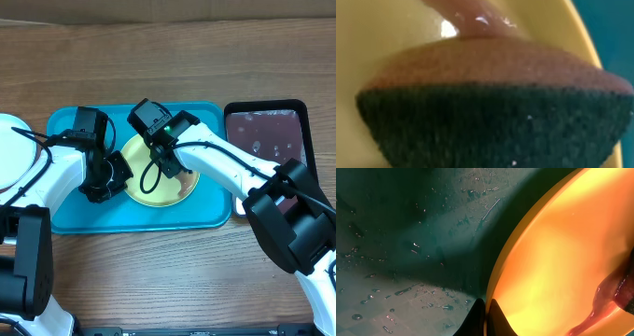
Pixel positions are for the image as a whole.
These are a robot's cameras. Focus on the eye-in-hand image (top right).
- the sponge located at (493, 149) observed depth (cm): 6.4
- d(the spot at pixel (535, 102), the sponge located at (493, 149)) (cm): 1.2
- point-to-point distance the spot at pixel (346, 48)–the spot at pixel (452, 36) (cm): 2.5
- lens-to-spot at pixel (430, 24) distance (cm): 8.5
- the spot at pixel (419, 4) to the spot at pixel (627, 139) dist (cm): 7.7
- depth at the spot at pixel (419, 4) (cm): 8.4
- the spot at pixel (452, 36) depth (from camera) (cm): 8.6
